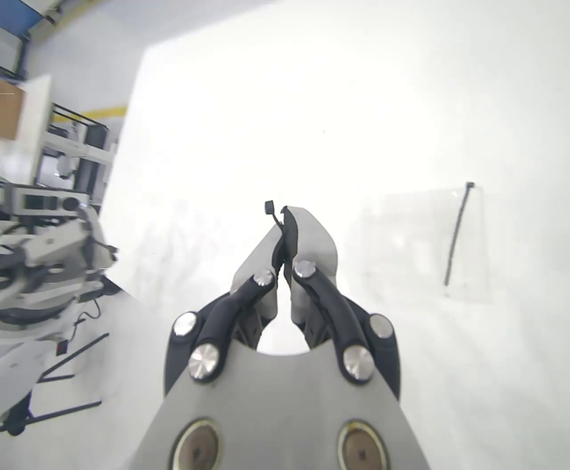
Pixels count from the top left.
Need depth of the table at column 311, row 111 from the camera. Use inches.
11.1 inches
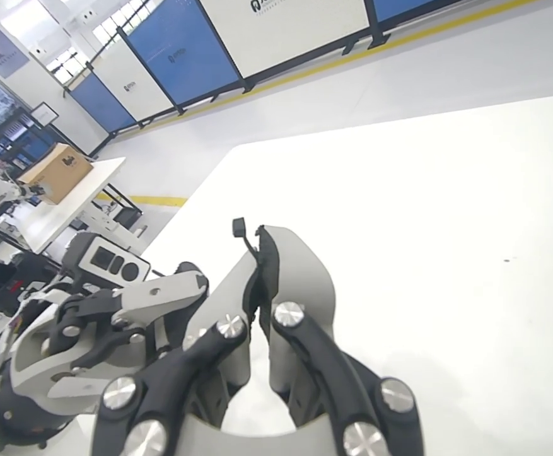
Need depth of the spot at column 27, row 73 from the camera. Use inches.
165.7 inches
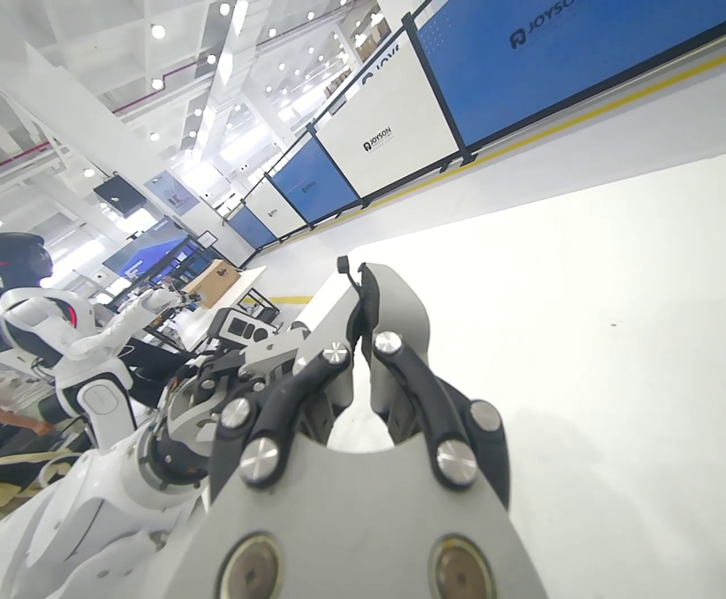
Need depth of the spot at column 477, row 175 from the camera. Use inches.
79.4 inches
